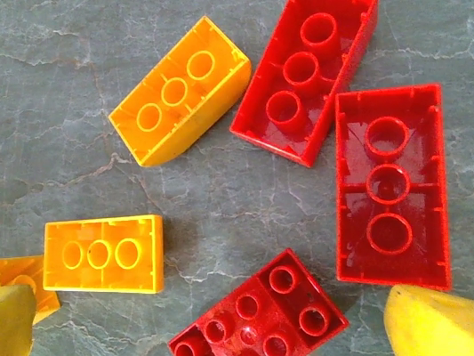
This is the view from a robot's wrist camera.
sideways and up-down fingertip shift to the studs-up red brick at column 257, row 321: Right 0.017 metres / down 0.030 metres
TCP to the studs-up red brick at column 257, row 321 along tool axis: 0.019 metres
